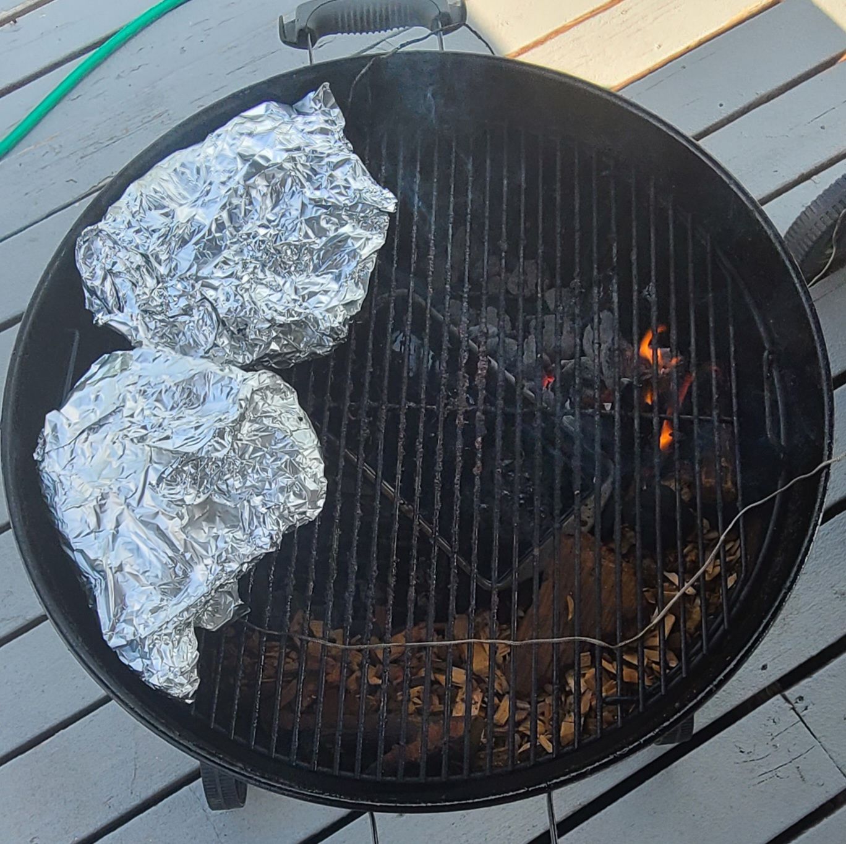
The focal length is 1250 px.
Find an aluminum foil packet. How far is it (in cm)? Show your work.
Position in the image: (174, 496)
Edge pixels: (144, 676), (200, 362)
Size in pixels = √((200 − 144)² + (676 − 362)²) = 319 px
Physical size ≈ 22.3 cm
Distance = focal length × physical size / size in pixels = 1250 × 22.3 / 319 = 87.4 cm
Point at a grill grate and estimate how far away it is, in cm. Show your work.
Position in the image: (503, 465)
Edge pixels: (365, 775), (634, 170)
Size in pixels = √((634 − 365)² + (775 − 170)²) = 662 px
Physical size ≈ 50.9 cm
Distance = focal length × physical size / size in pixels = 1250 × 50.9 / 662 = 96.1 cm
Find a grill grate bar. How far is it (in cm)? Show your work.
Position in the image: (500, 434)
Edge pixels: (490, 770), (505, 135)
Size in pixels = √((505 − 490)² + (770 − 135)²) = 635 px
Physical size ≈ 48.2 cm
Distance = focal length × physical size / size in pixels = 1250 × 48.2 / 635 = 94.9 cm
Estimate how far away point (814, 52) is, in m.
1.166
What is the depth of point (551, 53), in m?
1.185
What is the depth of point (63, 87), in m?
1.182
